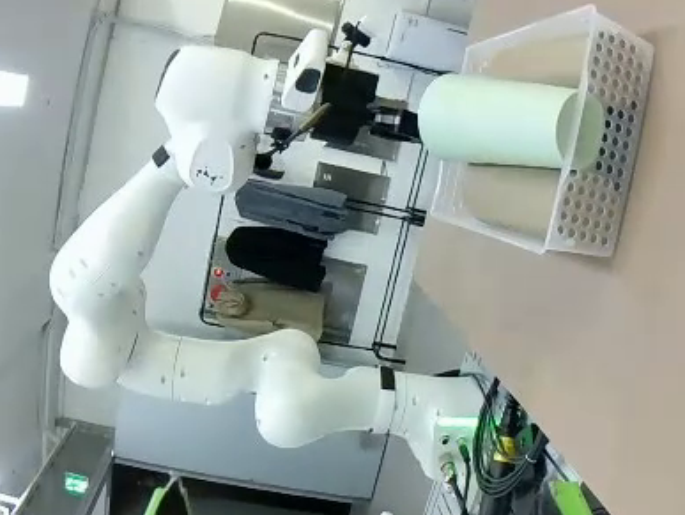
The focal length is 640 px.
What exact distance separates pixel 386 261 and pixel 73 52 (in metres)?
2.365

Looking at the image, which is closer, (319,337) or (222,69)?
(222,69)

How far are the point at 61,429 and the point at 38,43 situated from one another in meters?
2.766

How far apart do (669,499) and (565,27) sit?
400 millimetres

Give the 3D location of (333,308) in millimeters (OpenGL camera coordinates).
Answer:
(-59, -340, -4256)

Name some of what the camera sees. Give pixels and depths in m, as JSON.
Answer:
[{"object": "basket", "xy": [613, 119], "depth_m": 0.493}]

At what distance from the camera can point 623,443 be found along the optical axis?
1.447 ft

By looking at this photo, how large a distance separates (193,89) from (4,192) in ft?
8.837

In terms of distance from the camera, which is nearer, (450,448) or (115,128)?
(450,448)

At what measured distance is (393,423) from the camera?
102.4 centimetres

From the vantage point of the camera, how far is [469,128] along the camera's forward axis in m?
0.541

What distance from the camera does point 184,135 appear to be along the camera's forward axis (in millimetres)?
697

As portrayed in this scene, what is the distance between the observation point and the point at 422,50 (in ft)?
12.742

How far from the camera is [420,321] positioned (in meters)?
3.916

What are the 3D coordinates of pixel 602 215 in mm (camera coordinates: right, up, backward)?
(216, 38, -507)

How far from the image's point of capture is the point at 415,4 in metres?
3.917

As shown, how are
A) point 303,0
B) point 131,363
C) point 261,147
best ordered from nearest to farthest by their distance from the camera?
point 261,147 → point 131,363 → point 303,0

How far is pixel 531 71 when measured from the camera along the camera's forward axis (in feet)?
1.862
